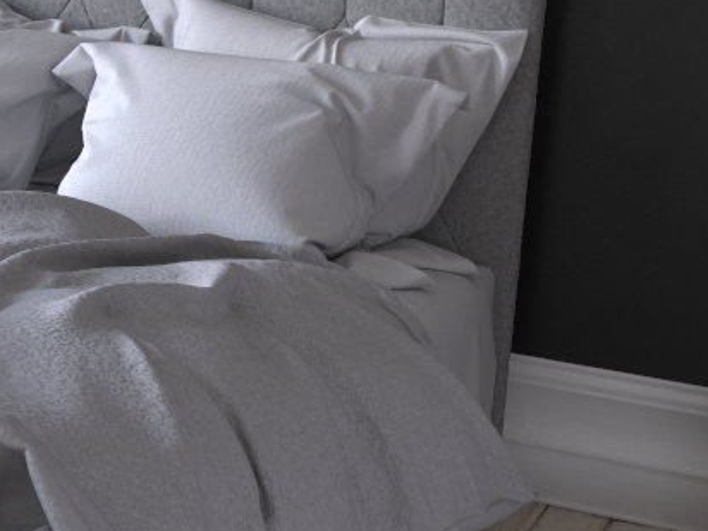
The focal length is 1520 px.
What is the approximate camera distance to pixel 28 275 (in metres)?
2.37

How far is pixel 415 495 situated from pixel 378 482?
0.06 meters

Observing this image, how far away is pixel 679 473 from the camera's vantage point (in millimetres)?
3447

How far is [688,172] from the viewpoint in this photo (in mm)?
3354

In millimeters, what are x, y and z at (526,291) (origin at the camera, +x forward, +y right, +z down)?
(3528, 396, 57)

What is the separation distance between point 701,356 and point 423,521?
127cm

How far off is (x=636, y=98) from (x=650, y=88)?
38 mm

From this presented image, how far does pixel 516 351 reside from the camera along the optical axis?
3.56 metres

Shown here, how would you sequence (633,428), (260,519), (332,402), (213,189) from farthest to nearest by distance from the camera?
(633,428)
(213,189)
(332,402)
(260,519)

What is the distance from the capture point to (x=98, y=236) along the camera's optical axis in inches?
105

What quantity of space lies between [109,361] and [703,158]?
5.76 ft

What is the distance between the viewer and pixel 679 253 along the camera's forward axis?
11.1 feet

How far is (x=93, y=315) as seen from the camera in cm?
213

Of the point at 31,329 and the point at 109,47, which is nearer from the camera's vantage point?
the point at 31,329

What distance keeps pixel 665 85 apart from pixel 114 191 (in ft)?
4.08

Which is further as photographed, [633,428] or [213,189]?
[633,428]

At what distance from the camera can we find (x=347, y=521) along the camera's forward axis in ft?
7.02

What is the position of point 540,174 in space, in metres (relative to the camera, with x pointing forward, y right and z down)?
(3.47, 0.42, -0.21)

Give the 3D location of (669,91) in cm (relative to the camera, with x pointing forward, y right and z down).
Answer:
(334, 69, -38)

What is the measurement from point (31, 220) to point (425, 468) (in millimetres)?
802

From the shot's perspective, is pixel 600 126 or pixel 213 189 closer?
pixel 213 189

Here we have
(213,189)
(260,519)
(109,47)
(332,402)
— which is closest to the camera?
(260,519)

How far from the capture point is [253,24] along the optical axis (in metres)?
3.30
